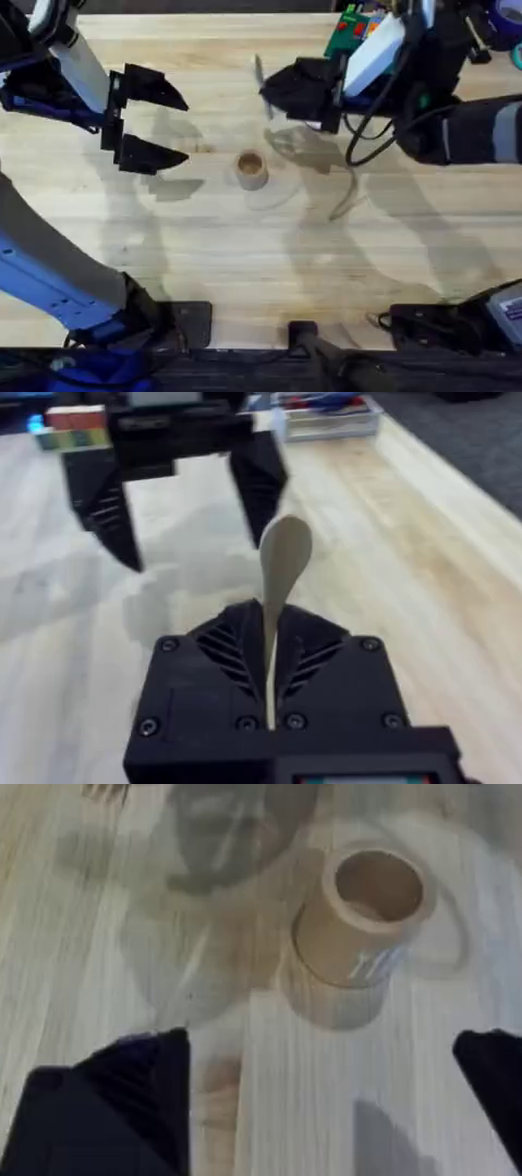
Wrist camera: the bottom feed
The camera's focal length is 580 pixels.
From where this photo was taken, how far away is the surface at [230, 1166]?
0.281 m or so.
Could you estimate how far the surface at [203, 1029] is from the camera?
0.312 m.
Camera distance of the surface at [58, 886]?
0.338 m or so.
